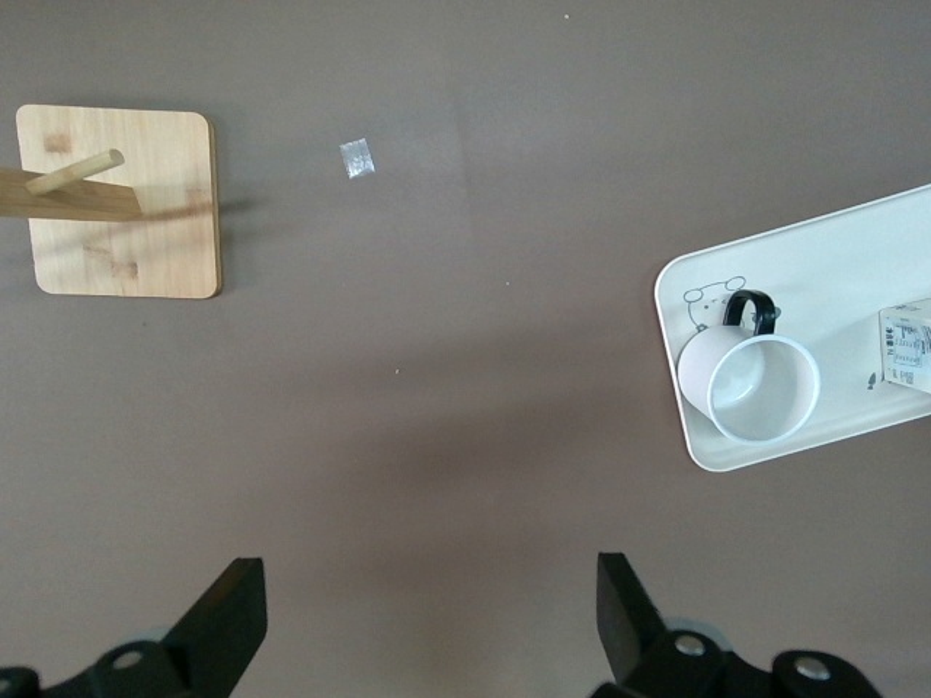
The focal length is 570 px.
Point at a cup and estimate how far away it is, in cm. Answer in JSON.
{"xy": [751, 381], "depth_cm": 54.3}
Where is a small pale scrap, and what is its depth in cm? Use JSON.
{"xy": [357, 156], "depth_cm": 49.3}
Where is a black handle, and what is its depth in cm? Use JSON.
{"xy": [761, 301], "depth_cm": 46.3}
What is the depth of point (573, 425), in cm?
54.8
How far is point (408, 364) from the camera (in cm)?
53.2
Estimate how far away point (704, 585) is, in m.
0.588
